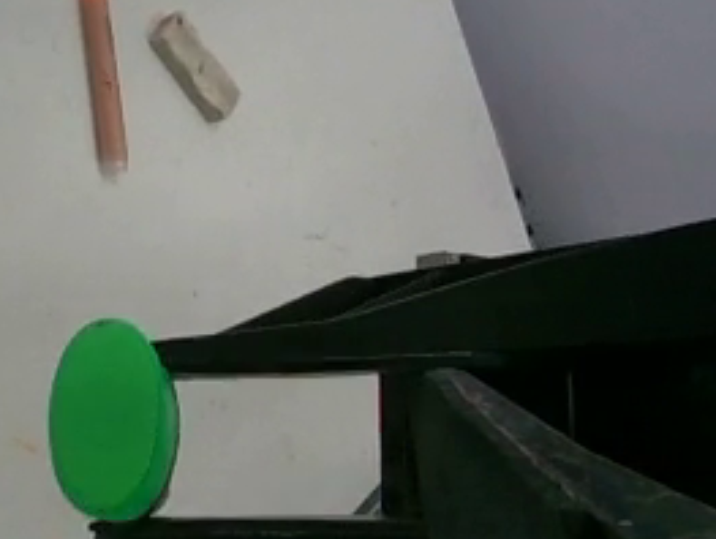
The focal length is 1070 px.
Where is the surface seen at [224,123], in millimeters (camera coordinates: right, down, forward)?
(-67, -73, 536)

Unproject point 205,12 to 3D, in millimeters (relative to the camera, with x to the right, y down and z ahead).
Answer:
(-77, -130, 534)

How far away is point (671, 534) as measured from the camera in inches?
3.60

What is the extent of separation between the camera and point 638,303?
0.187m

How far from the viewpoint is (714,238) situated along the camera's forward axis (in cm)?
18.5

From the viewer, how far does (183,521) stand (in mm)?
186

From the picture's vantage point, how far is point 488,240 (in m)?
0.747

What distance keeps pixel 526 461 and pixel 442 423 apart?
0.095 ft

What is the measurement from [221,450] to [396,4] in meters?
0.322

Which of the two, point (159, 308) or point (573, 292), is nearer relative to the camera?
point (573, 292)

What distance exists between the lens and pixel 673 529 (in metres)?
0.093

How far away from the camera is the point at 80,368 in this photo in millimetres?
172

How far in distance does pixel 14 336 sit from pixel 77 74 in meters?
0.122

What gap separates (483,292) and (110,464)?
71 mm

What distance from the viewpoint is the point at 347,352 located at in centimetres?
19.0

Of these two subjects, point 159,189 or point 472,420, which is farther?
point 159,189

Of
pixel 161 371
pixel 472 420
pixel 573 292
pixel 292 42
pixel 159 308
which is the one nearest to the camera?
pixel 472 420

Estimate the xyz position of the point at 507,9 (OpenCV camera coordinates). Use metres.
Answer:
(0.104, -0.186, 0.793)

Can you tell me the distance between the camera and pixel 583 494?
10.0 centimetres

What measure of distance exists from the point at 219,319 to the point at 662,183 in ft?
1.332

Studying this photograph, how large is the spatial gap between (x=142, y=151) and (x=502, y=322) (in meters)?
0.325

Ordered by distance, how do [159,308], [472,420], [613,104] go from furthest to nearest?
1. [613,104]
2. [159,308]
3. [472,420]

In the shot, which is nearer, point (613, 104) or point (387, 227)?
point (387, 227)
